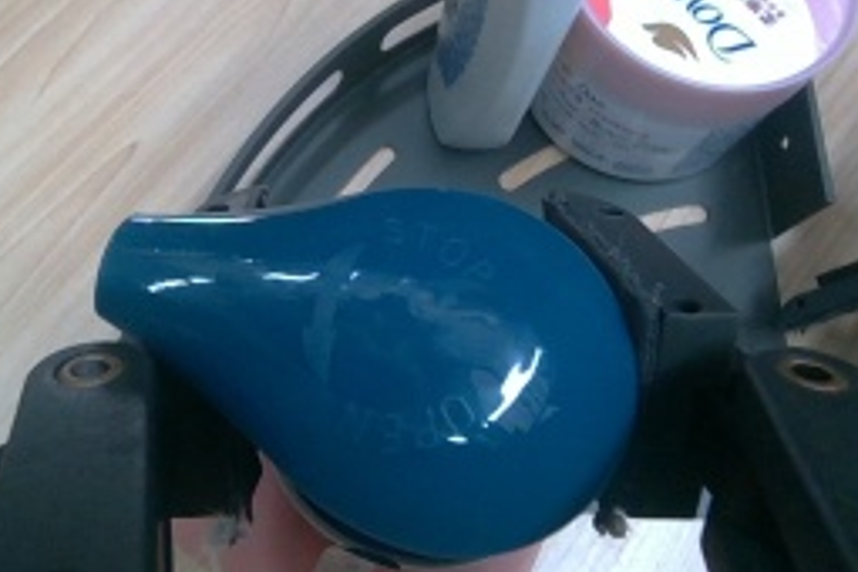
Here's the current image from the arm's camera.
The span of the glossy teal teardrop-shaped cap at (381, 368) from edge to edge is 2 inches.
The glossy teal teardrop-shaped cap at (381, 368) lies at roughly 3 inches from the camera.
